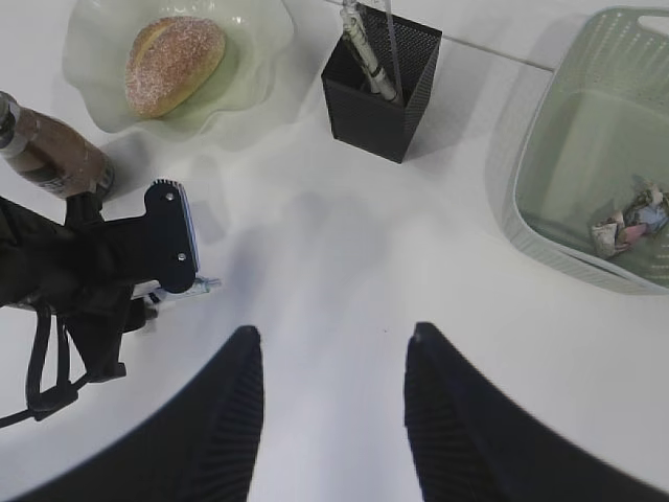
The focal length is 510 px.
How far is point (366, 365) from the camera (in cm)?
43.9
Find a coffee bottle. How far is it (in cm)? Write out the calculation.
Pixel: (53, 156)
Edge pixels: (33, 183), (64, 122)
Size in the image = sqrt((64 - 33)**2 + (183 - 122)**2) = 68 px
True size ~ 5.7 cm
Depth = focal length * true size / size in the image = 510 * 5.7 / 68 = 42.8 cm
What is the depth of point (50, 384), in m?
0.461
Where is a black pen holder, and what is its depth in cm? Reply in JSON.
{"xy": [364, 121], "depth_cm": 43.4}
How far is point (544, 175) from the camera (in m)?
0.468
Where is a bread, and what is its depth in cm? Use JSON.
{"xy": [175, 64], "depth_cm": 46.8}
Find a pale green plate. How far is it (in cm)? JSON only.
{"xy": [260, 64], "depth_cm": 52.0}
